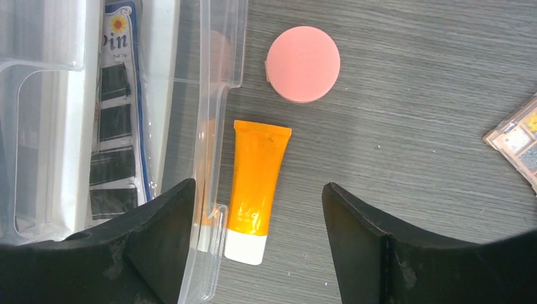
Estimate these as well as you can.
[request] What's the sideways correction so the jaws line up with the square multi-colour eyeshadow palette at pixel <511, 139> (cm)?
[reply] Right: 19.5 cm
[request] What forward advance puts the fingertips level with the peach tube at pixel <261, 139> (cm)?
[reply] 6.8 cm
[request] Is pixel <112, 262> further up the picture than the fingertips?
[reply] No
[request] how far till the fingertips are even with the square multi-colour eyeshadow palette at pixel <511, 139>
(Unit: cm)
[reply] 6.2 cm
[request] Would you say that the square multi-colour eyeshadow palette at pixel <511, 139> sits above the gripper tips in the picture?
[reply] Yes
